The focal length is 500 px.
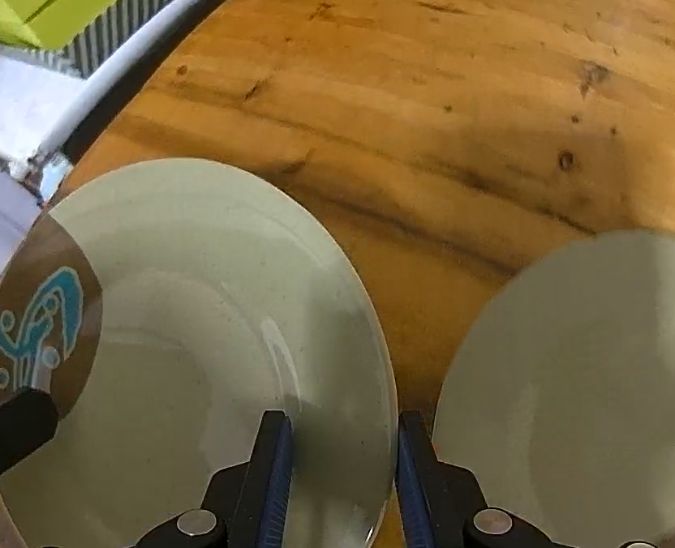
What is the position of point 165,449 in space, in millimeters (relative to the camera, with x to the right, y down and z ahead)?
(-53, 54, 141)

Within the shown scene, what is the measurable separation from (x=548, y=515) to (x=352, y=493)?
0.071m

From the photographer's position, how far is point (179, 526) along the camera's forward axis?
2.93 inches

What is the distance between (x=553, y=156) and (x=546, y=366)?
0.102m

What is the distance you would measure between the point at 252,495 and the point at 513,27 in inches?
10.77

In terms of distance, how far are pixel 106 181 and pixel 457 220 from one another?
13.7 centimetres

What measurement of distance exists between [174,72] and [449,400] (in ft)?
0.922

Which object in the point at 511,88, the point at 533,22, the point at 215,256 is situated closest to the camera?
the point at 215,256

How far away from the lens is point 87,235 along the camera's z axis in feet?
0.496

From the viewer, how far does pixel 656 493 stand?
0.423 ft

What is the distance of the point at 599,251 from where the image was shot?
0.162 meters

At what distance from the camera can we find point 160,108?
0.296 meters

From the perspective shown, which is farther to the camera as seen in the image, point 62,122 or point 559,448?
point 62,122

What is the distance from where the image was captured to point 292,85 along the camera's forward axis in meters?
0.269

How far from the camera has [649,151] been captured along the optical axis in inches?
7.65

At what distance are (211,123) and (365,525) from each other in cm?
23.4

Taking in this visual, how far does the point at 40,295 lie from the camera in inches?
5.97

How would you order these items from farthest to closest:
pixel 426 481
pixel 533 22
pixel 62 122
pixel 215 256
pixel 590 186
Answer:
1. pixel 62 122
2. pixel 533 22
3. pixel 590 186
4. pixel 215 256
5. pixel 426 481

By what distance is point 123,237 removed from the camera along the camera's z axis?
5.94 inches

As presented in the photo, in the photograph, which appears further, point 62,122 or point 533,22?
point 62,122

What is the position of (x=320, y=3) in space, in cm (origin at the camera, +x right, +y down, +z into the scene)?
(-1.1, -18.5, 30.5)

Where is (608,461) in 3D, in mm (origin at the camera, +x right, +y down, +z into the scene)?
(90, 61, 139)

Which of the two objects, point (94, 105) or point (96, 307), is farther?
point (94, 105)
